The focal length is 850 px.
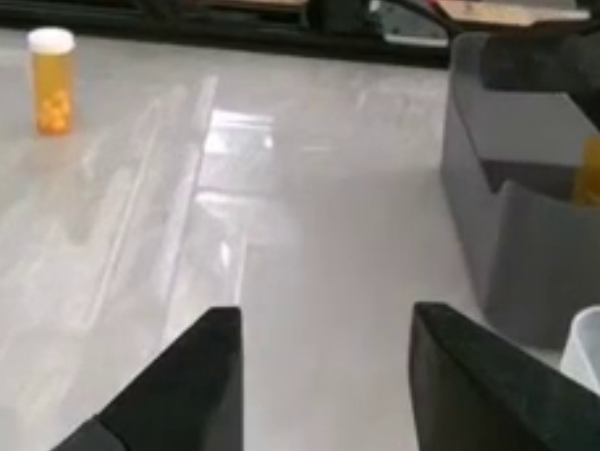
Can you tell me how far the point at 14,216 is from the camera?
1.461ft

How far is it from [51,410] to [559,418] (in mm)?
289

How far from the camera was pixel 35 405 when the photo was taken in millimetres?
334

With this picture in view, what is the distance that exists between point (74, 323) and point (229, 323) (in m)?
0.29

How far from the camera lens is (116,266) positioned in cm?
41.8

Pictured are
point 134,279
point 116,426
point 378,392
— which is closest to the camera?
point 116,426

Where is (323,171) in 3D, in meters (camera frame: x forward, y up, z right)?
(0.518, 0.033, 0.013)

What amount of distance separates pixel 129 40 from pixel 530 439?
25.07 inches

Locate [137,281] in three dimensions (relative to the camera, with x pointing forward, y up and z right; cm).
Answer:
(40.9, -2.7, -7.8)

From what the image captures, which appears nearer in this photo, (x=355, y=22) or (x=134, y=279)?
(x=134, y=279)

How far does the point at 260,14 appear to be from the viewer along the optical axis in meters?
0.69

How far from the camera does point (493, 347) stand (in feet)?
0.30

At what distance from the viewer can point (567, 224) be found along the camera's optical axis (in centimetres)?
34.8

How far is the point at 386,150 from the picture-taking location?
0.55m

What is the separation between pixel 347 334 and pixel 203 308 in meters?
0.07

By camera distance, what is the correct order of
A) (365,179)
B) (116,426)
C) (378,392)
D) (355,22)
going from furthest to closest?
(355,22) → (365,179) → (378,392) → (116,426)

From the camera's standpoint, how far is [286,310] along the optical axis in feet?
1.31

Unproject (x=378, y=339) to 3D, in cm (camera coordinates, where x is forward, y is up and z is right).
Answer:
(39.0, -5.1, 3.5)

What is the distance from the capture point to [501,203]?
371mm

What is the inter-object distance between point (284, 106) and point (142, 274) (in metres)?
0.22

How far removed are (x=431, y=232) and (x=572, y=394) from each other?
393 mm

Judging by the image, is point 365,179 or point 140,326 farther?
point 365,179

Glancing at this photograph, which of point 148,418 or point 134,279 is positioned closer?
point 148,418
